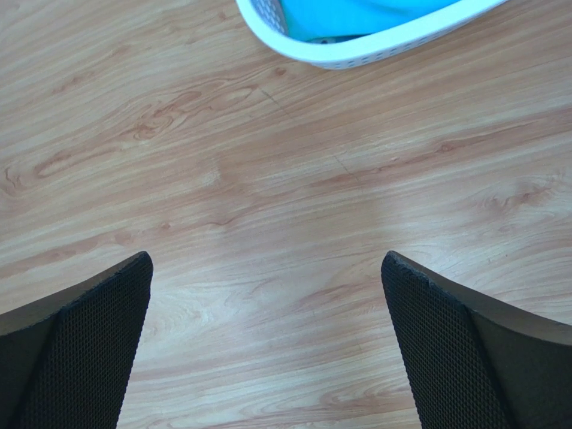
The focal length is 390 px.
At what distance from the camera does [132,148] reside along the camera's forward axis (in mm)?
385

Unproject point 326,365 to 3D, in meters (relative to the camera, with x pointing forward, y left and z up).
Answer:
(0.336, -0.034, -0.131)

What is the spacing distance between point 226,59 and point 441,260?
265mm

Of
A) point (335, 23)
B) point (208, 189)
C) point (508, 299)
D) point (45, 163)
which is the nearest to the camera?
point (508, 299)

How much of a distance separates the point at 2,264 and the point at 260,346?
30.9cm

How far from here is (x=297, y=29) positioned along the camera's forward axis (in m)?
0.337

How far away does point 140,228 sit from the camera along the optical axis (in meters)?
0.380

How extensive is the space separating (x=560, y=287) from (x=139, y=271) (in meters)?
0.311

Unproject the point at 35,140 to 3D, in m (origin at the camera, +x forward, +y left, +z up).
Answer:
(0.412, 0.278, 0.082)

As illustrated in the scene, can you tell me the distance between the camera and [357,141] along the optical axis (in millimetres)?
337

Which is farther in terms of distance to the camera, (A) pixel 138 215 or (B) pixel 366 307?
(A) pixel 138 215

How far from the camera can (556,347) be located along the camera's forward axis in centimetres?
6.2

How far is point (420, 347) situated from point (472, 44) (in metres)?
0.295

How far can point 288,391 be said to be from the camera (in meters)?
0.342

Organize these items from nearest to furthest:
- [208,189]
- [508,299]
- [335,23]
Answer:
[508,299] < [335,23] < [208,189]

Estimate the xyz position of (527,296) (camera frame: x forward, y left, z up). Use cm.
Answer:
(30.5, -18.7, -6.4)

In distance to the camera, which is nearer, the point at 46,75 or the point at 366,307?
the point at 366,307

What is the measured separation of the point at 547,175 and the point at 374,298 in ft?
0.541

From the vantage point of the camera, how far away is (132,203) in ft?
1.256

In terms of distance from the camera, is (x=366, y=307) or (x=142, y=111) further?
(x=142, y=111)

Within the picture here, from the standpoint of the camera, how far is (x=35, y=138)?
41.2cm

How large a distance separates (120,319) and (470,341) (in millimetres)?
97

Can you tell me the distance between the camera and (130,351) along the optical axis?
12.5cm
